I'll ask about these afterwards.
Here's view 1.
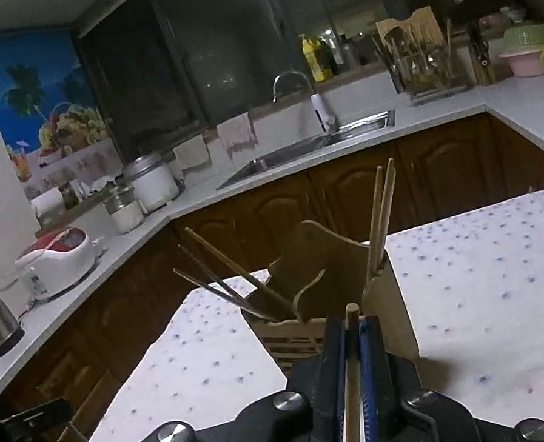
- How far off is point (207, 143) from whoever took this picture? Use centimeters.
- About 208 cm.
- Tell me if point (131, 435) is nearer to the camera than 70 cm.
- Yes.
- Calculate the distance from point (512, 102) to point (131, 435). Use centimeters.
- About 127 cm.
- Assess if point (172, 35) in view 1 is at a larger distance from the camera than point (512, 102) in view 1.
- Yes.
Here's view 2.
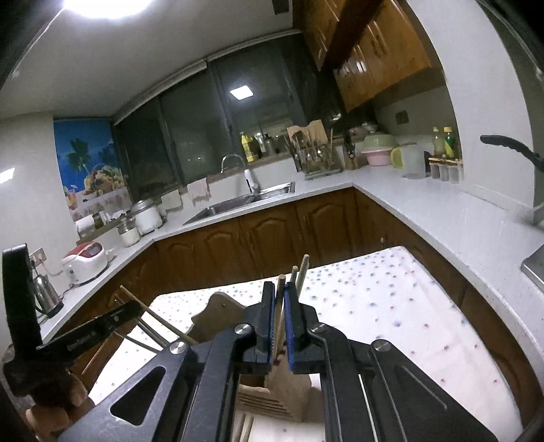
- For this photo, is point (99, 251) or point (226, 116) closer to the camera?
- Point (99, 251).
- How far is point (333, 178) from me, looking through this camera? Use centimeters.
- About 133 cm.
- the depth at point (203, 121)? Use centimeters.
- About 169 cm.
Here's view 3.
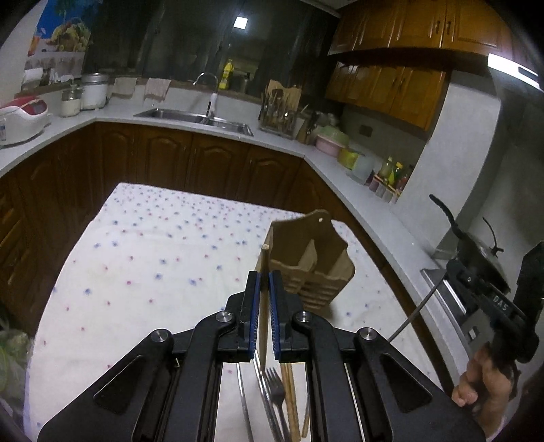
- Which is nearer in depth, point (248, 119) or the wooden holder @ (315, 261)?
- The wooden holder @ (315, 261).
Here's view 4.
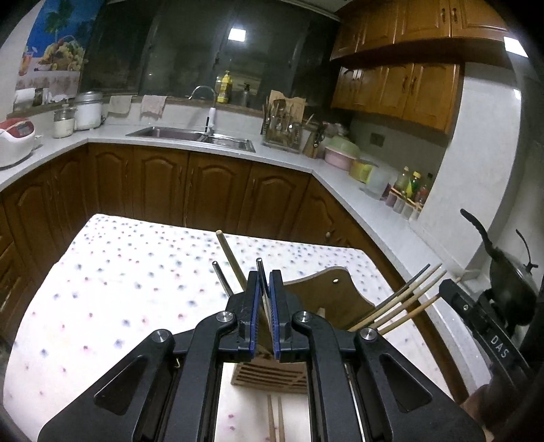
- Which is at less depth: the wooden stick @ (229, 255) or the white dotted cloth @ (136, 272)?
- The wooden stick.
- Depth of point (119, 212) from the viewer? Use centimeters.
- About 114 cm.
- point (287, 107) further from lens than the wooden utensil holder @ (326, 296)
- Yes.
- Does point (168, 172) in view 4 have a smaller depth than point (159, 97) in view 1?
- Yes.
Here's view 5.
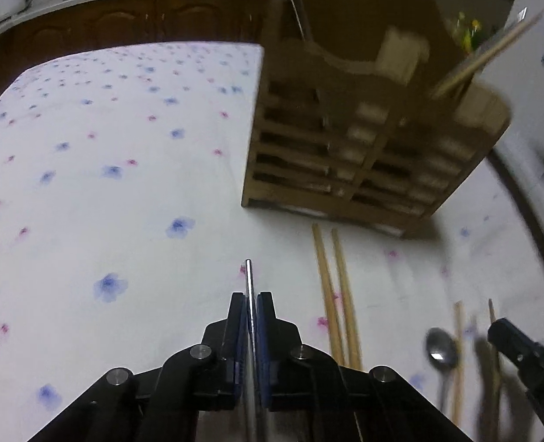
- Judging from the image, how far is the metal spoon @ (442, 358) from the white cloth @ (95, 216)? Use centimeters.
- About 26 cm.
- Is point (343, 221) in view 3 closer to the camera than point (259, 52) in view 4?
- Yes.
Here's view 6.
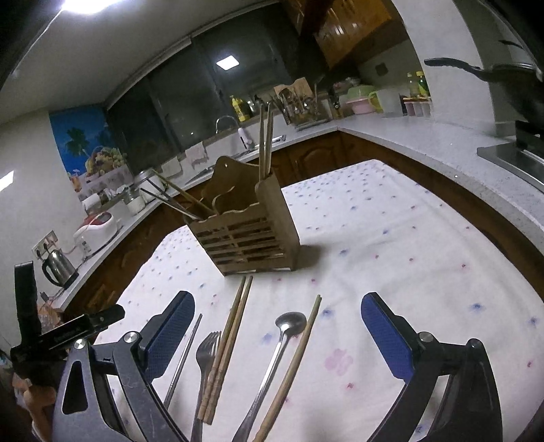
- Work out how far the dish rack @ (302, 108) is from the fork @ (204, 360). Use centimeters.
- About 160 cm.
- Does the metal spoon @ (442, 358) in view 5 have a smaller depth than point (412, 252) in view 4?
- Yes.
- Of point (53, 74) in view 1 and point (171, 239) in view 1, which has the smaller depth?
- Point (171, 239) in view 1.
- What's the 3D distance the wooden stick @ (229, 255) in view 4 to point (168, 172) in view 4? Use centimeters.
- About 110 cm.
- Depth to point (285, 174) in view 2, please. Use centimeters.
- About 162 cm.
